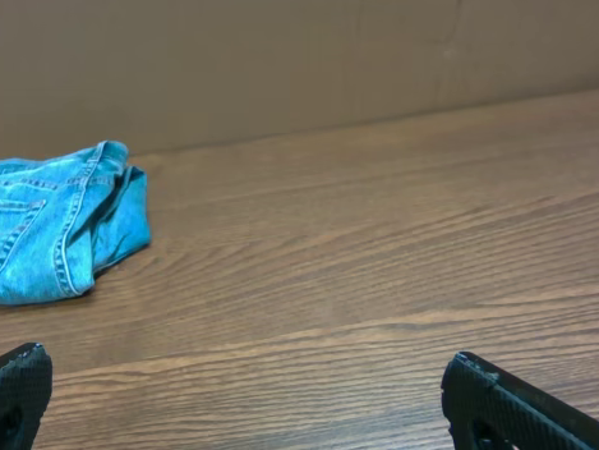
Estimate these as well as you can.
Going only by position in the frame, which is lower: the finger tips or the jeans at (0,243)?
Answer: the finger tips
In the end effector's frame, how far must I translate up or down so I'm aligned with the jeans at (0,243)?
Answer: 4.3in down
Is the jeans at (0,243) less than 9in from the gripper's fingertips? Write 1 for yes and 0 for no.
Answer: 0
